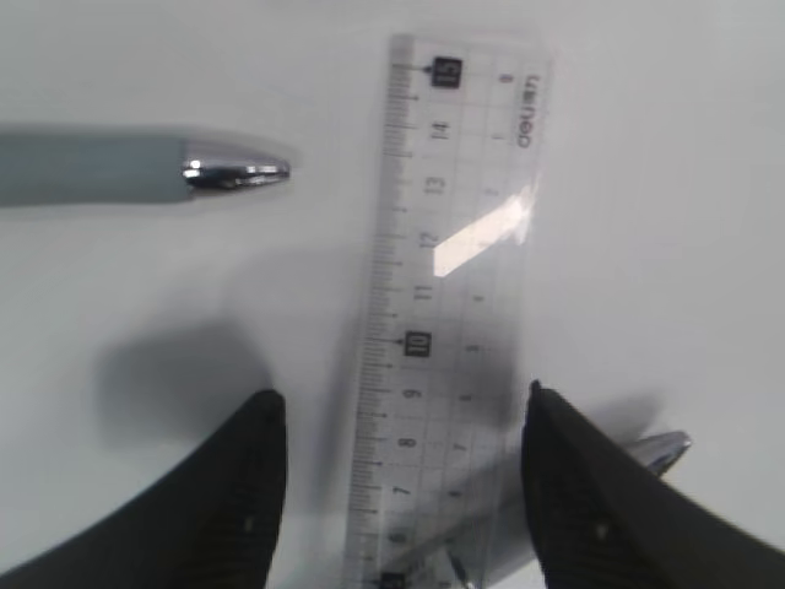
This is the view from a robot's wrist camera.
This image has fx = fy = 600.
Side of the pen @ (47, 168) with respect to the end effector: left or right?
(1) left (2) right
(1)

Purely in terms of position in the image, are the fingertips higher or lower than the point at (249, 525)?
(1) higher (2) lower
(1)

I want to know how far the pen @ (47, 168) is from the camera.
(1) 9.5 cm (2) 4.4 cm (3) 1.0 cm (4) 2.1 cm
(1)

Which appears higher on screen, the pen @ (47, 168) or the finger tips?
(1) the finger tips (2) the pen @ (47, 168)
(2)

